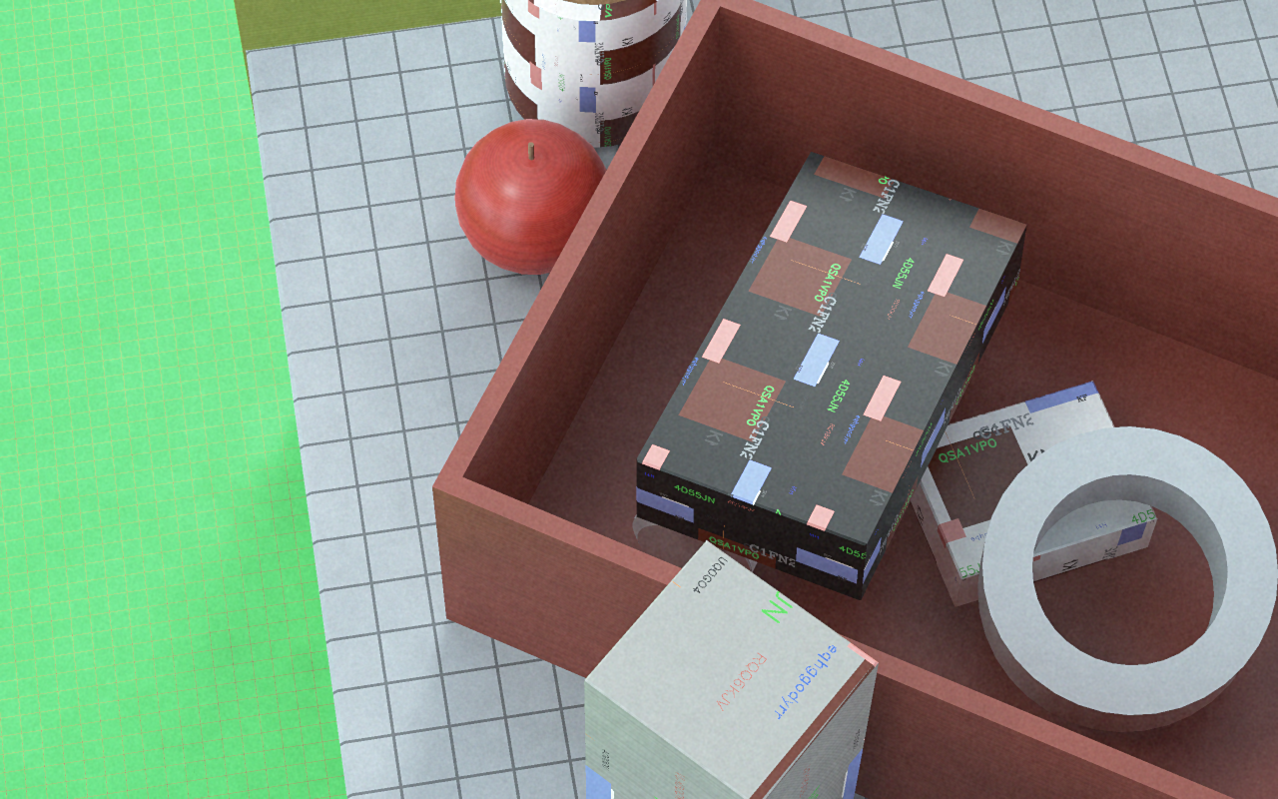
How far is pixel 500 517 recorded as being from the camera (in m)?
1.199

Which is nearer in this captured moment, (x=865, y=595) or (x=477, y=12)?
(x=865, y=595)

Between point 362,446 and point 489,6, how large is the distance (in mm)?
596

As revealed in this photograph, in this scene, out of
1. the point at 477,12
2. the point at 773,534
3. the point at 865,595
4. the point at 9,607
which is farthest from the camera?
the point at 9,607

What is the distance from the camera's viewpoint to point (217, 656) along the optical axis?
2.200 meters

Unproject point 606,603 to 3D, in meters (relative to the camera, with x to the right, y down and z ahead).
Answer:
(-0.013, 0.079, 1.223)

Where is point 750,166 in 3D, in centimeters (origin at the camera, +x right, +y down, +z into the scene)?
(5.0, -10.4, 140.4)

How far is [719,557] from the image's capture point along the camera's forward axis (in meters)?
1.110

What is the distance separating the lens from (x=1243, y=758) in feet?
4.192

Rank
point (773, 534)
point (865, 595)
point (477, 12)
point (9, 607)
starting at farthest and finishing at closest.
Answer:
point (9, 607)
point (477, 12)
point (865, 595)
point (773, 534)

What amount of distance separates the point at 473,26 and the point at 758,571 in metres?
0.306

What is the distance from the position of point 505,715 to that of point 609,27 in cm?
29.3

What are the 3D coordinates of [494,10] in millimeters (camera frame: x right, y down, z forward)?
(-86, -233, 1889)

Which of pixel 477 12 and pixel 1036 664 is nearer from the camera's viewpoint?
pixel 1036 664

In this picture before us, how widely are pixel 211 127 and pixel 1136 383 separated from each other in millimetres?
1200

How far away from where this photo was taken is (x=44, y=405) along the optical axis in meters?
2.295

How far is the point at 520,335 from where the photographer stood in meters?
1.235

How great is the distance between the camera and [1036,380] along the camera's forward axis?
53.59 inches

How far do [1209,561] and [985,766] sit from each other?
0.149m

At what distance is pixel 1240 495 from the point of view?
4.063 ft

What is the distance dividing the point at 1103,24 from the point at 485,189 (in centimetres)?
31.3

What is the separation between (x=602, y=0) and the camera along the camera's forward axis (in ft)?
4.335

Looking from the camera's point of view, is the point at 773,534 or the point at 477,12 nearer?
the point at 773,534
